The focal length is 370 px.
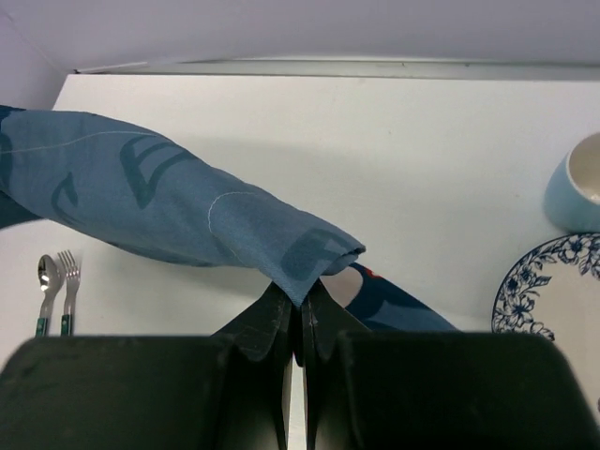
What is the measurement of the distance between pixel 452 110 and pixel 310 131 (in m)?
0.197

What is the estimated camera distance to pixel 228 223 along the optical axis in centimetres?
14.6

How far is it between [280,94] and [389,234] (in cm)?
28.7

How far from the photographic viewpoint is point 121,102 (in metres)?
0.680

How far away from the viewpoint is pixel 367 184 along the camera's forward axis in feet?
1.625

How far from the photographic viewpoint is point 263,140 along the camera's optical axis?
0.564m

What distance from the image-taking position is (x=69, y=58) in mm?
753

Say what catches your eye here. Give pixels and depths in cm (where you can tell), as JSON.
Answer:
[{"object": "pale blue bowl", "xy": [577, 183]}, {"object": "patterned plate", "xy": [553, 282], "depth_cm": 39.7}]

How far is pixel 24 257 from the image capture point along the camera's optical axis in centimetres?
62.3

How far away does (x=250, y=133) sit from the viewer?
575mm

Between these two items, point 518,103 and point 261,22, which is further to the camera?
point 261,22

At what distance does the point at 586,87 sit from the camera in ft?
1.506

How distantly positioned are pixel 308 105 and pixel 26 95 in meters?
0.577

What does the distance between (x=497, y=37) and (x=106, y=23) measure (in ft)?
2.014

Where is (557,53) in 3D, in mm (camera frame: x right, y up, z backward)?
(340, 222, -476)

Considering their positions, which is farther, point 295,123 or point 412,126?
point 295,123

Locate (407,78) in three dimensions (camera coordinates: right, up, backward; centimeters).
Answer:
(16.1, 21.2, -53.5)

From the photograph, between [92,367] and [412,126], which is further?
[412,126]
